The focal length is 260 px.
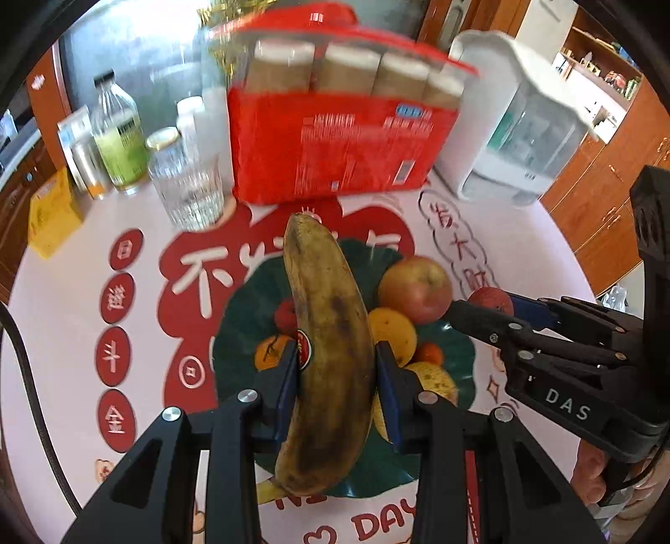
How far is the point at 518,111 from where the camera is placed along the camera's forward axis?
0.761ft

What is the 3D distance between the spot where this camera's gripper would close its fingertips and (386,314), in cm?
8.1

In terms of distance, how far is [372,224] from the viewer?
322 millimetres

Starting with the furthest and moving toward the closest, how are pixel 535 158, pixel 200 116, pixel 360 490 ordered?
pixel 535 158 > pixel 200 116 > pixel 360 490

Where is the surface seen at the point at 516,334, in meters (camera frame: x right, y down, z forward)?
(0.082, 0.023, 0.093)

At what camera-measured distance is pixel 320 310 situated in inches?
4.22

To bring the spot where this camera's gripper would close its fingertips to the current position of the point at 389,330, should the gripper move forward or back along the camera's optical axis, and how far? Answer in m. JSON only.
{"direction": "forward", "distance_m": 0.059}

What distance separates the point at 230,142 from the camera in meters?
0.228

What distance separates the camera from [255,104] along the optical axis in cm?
17.9

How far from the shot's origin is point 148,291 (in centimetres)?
22.6

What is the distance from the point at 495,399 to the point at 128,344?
15.84 inches

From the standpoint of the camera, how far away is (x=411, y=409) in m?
0.073

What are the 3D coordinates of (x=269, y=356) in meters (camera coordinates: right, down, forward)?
(-0.049, 0.056, 0.186)

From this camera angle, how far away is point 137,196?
286mm

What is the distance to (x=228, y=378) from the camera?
18.5 centimetres

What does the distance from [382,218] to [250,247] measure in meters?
0.173

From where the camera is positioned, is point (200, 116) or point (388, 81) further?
point (200, 116)

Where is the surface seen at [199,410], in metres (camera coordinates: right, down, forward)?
(-0.117, 0.112, 0.184)

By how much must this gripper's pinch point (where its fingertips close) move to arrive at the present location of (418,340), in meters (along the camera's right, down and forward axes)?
(0.085, 0.022, 0.112)

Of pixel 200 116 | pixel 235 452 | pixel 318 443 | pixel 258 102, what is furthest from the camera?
pixel 200 116

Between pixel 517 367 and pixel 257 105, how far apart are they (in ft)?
0.840

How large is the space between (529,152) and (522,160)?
0.081ft

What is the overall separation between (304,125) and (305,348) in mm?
210

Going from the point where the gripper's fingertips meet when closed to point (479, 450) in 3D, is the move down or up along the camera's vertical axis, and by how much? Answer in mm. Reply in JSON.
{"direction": "down", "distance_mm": 20}

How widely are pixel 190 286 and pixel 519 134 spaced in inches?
19.55

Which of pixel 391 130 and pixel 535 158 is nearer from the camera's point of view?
pixel 391 130

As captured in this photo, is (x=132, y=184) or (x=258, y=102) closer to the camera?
(x=258, y=102)
